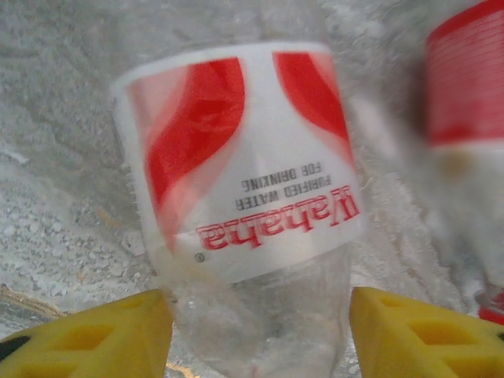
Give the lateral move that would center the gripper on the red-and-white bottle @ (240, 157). 0.4 centimeters left.
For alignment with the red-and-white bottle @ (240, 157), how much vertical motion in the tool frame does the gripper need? 5.0 centimeters up.
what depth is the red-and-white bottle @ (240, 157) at Roughly 6.5 centimeters.
